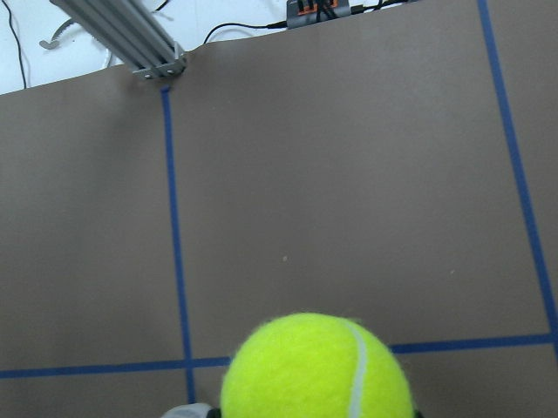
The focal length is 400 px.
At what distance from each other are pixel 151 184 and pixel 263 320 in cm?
22.7

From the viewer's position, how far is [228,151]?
506 mm

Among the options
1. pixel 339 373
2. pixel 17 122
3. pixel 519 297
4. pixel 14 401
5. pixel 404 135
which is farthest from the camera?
pixel 17 122

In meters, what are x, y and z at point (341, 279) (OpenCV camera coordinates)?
(0.070, 0.082, 0.453)

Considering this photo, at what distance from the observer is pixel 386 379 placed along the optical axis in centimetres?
13.4

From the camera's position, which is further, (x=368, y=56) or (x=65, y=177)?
(x=65, y=177)

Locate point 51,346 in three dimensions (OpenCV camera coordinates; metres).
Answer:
(-0.296, 0.180, 0.521)

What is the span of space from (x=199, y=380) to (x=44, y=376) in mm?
215

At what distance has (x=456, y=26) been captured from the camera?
0.47 m

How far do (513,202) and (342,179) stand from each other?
0.596 ft

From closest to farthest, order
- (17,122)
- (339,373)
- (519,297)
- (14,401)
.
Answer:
1. (339,373)
2. (519,297)
3. (14,401)
4. (17,122)

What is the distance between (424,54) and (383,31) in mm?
57

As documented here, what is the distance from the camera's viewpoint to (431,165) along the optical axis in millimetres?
450

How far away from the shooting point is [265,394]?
132 mm

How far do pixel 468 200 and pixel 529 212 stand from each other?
0.198 ft

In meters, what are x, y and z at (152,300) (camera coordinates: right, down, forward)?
(-0.158, 0.115, 0.499)

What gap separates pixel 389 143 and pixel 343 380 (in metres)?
0.37

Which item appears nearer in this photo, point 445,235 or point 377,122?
point 445,235

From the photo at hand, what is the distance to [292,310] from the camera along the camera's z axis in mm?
460

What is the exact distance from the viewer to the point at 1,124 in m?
0.59

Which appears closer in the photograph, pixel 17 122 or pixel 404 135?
pixel 404 135

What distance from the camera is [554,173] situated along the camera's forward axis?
0.42 m

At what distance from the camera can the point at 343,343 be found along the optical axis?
0.14 m
